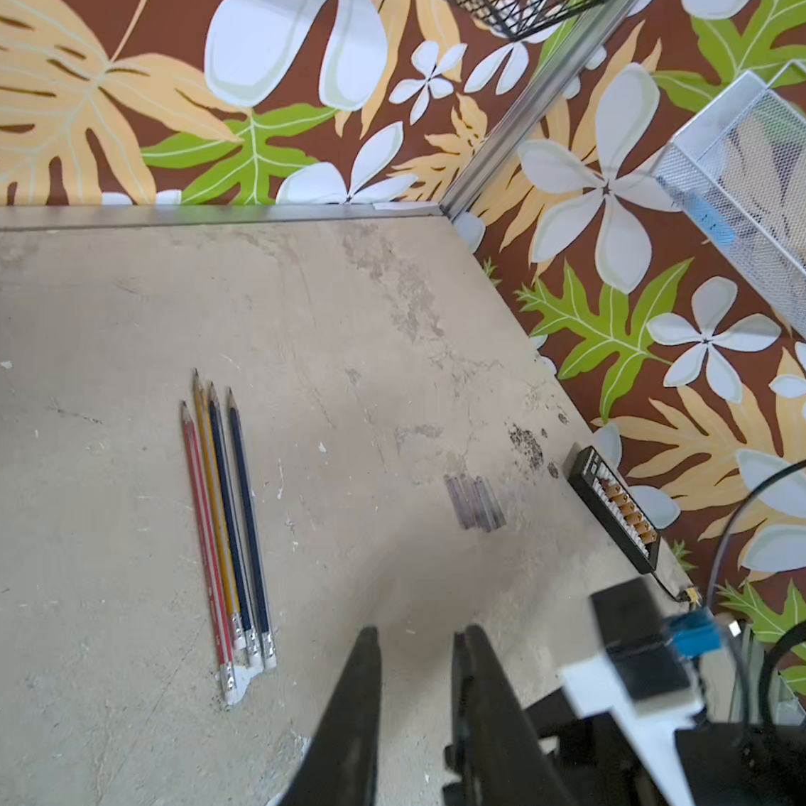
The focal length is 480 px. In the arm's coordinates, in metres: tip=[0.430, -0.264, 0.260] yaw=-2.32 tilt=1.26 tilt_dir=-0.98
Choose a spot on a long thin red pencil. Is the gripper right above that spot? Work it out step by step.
Long thin red pencil: pixel (189, 423)
Going straight down, the gripper lands at: (151, 762)
Offset right in the picture ≈ -0.039 m, ignoring height (the point only appears right of the landing spot because of the viewpoint)
Offset up in the picture ≈ 0.180 m
Picture right, in the arm's axes = (cos(yaw), sin(yaw)) = (cos(-2.32), sin(-2.32)) = (-0.681, -0.732)
Picture up, in the arm's axes = (-sin(yaw), cos(yaw)) = (0.732, -0.681)
Move = offset right × picture right + offset up × picture up = -0.039 × (-0.681, -0.732) + 0.180 × (0.732, -0.681) = (0.158, -0.094) m
Goal = tip + move = (0.430, -0.264) + (0.158, -0.094) = (0.588, -0.358) m
Length of the move = √(0.158² + (-0.094)²) = 0.184 m
Lined up (within 0.02 m)? 0.184 ≥ 0.02, so no
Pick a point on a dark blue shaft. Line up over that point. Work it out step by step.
Dark blue shaft: pixel (236, 429)
Going straight down, the gripper lands at: (151, 762)
Offset right in the picture ≈ -0.007 m, ignoring height (the point only appears right of the landing spot because of the viewpoint)
Offset up in the picture ≈ 0.188 m
Picture right, in the arm's axes = (cos(yaw), sin(yaw)) = (cos(-2.32), sin(-2.32)) = (-0.681, -0.732)
Picture up, in the arm's axes = (-sin(yaw), cos(yaw)) = (0.732, -0.681)
Move = offset right × picture right + offset up × picture up = -0.007 × (-0.681, -0.732) + 0.188 × (0.732, -0.681) = (0.142, -0.123) m
Goal = tip + move = (0.430, -0.264) + (0.142, -0.123) = (0.572, -0.387) m
Length of the move = √(0.142² + (-0.123)²) = 0.188 m
Already lined up (within 0.02 m)? 0.188 ≥ 0.02, so no
